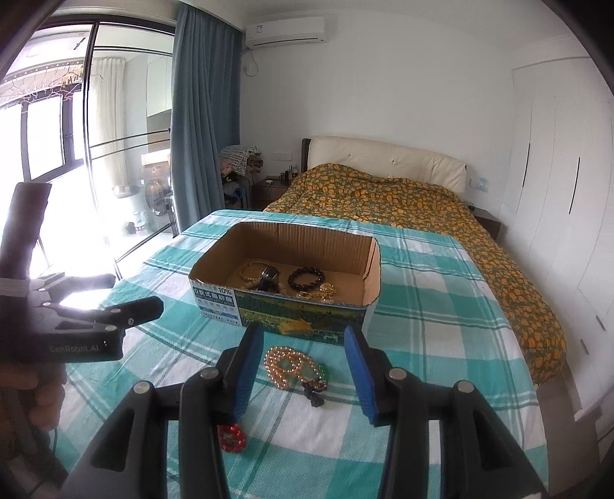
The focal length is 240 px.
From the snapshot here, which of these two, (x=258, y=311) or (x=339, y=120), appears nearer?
(x=258, y=311)

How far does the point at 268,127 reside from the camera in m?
2.300

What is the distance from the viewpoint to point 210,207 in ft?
6.294

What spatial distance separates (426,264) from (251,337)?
54.6 centimetres

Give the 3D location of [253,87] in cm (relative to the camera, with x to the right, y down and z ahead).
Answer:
(-55.5, -201.3, 207.0)

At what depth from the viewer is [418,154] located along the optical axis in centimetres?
192.5

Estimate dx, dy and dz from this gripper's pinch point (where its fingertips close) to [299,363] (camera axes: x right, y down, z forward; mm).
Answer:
(-5, 96, 173)

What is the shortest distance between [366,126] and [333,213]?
1.208 metres

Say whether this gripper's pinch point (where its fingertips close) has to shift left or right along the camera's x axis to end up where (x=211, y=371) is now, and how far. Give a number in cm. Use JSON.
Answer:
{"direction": "left", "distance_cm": 3.3}

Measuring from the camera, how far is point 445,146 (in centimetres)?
190.3

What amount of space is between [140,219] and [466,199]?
3867 millimetres

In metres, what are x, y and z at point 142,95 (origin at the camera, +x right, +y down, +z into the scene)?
(-1.971, -2.093, 1.805)

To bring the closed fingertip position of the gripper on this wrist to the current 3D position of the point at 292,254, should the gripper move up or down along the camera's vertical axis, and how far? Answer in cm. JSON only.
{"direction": "up", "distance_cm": 6.1}

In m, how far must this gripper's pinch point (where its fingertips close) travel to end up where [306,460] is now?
0.187

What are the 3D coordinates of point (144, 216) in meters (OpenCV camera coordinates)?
(-1.950, -0.609, 2.386)

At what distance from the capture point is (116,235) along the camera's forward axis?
91.97 inches

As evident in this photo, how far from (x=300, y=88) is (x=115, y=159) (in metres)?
2.443

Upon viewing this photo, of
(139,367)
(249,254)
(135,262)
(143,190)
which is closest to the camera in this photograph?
(139,367)

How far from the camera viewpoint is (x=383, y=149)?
6.556 feet

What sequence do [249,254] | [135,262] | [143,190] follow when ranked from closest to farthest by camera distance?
[249,254]
[135,262]
[143,190]

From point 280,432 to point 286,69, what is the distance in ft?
9.367

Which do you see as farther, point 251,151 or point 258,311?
point 251,151

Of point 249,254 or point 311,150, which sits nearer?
point 249,254

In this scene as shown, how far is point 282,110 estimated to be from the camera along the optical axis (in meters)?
2.160

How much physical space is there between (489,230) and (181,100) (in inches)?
120.98

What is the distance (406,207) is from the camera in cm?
181.8

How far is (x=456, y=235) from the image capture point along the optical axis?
1.376 meters
